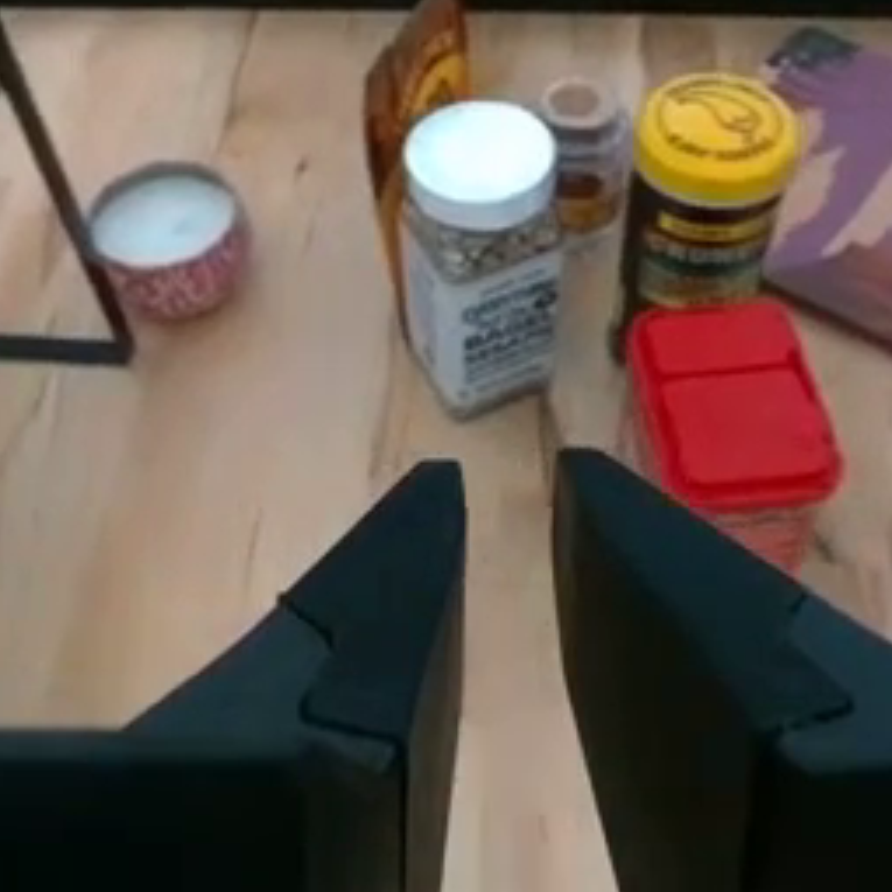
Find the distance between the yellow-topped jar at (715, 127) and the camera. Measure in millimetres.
about 336mm
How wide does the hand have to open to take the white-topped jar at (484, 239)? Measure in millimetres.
about 49mm
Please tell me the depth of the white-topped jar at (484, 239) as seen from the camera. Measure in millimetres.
about 341mm
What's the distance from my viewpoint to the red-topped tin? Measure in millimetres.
about 298mm
